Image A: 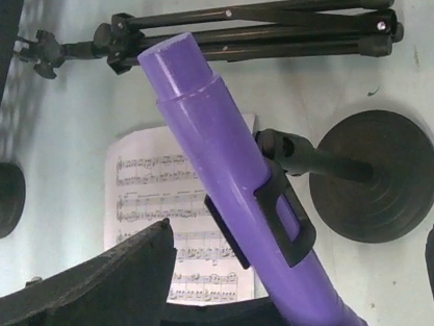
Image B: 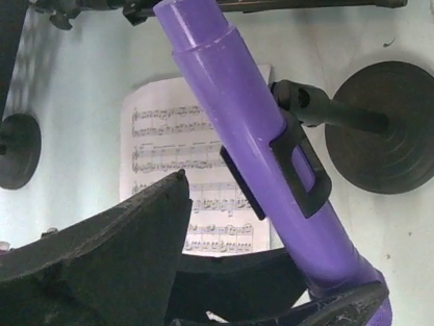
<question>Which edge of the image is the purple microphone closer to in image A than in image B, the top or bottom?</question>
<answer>Bottom.</answer>
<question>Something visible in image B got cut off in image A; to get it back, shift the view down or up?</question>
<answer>Down.</answer>
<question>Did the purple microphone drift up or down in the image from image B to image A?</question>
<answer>Down.</answer>
